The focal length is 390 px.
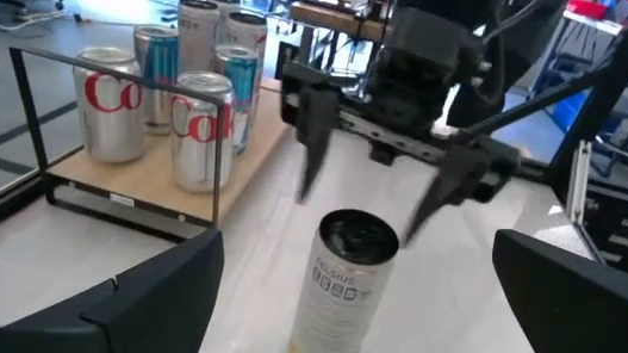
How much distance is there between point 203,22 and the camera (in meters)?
0.537

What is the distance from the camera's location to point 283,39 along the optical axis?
8.142ft

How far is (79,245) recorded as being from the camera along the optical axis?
15.97 inches

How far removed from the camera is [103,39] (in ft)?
10.008

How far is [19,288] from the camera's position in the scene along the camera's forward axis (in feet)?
1.156

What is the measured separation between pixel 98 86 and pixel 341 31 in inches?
62.20

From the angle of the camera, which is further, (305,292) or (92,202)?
(92,202)

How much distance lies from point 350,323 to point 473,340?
0.723 feet

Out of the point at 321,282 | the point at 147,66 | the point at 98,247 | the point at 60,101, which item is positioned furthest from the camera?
the point at 60,101

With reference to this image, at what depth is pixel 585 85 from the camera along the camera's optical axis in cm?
64.1

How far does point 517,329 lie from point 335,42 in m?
2.397

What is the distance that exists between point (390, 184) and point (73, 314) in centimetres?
59.3

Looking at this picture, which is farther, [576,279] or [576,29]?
[576,29]

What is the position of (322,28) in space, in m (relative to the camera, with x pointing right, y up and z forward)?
(0.040, 0.706, 1.844)

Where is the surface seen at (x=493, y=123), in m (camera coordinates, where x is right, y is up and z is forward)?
(0.335, 0.098, 0.709)

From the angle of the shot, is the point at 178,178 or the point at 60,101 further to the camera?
the point at 60,101

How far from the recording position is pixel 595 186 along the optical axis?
2.412 ft

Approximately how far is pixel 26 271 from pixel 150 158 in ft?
0.567

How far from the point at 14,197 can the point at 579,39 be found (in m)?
4.323

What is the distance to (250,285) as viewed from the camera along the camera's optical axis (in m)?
0.410

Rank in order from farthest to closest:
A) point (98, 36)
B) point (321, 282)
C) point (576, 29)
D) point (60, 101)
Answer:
point (576, 29) → point (98, 36) → point (60, 101) → point (321, 282)

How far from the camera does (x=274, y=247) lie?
461 millimetres

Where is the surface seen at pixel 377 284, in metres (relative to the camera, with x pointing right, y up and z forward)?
(0.040, -0.069, 0.244)
